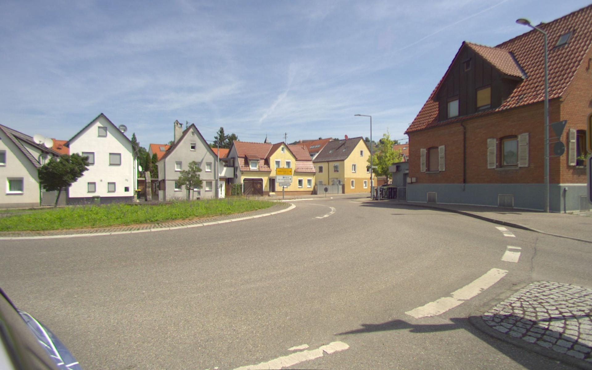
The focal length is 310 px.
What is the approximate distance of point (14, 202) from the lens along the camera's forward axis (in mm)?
28499

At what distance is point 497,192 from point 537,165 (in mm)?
2179

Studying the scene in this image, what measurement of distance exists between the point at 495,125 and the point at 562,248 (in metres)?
11.3

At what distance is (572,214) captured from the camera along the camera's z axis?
36.6ft

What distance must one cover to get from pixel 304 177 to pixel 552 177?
113ft

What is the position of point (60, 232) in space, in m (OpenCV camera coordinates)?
(-6.36, 1.31, 8.50)

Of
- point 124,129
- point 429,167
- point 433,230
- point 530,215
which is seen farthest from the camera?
point 124,129

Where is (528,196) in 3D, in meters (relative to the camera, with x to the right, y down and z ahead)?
(10.72, 0.54, 13.94)

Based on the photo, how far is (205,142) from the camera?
36847 mm

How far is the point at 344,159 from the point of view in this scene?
49.4 metres

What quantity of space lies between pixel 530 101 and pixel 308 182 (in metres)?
34.4

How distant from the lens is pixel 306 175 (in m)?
46.4

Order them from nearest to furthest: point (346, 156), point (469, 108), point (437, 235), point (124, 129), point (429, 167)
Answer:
point (437, 235), point (469, 108), point (429, 167), point (124, 129), point (346, 156)

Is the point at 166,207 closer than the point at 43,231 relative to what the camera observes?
No

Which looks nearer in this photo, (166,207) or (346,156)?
(166,207)

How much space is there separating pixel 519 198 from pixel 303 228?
464 inches

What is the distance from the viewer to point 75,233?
27.6 ft

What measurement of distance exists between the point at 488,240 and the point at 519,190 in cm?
954

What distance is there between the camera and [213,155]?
3734 centimetres

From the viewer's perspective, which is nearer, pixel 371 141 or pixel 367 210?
pixel 367 210

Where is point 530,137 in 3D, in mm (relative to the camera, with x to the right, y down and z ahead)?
(10784, -2054, 13870)

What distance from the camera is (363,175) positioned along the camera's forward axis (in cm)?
5240

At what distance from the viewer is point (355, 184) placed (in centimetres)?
5096
